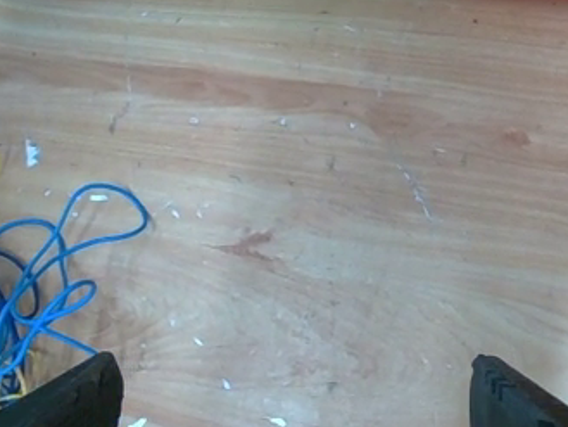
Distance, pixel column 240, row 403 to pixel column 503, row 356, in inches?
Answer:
Approximately 4.1 inches.
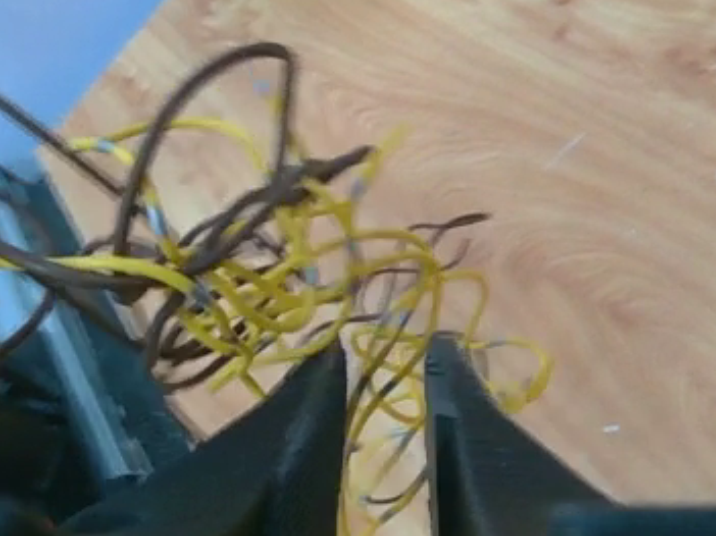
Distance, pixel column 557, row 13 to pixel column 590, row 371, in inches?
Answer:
Approximately 7.1 inches.
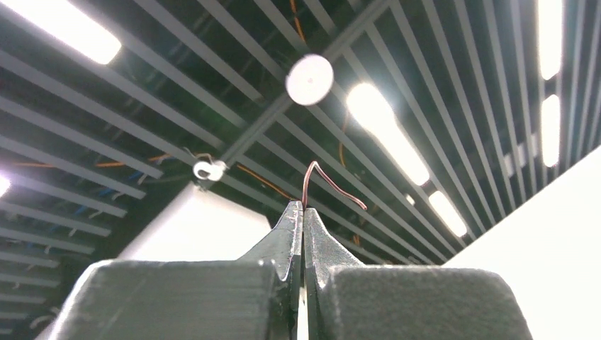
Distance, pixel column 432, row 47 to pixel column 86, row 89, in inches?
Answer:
Approximately 67.8 inches.
